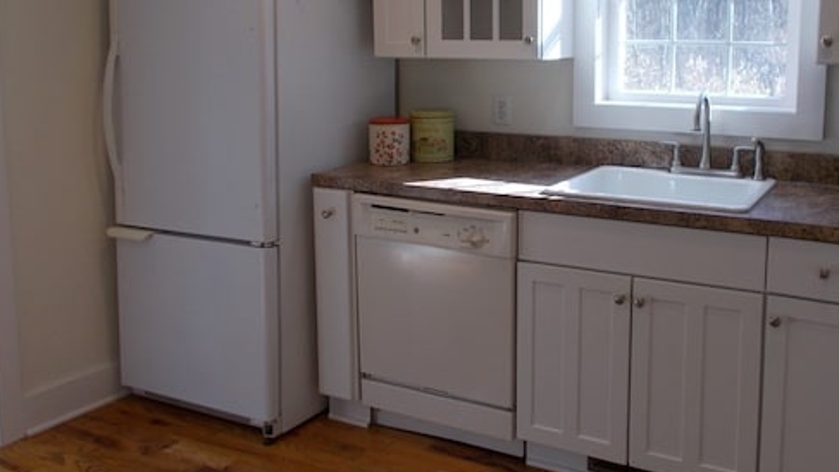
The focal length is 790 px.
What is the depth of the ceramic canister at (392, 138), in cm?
294.9
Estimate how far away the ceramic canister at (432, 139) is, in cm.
302.9
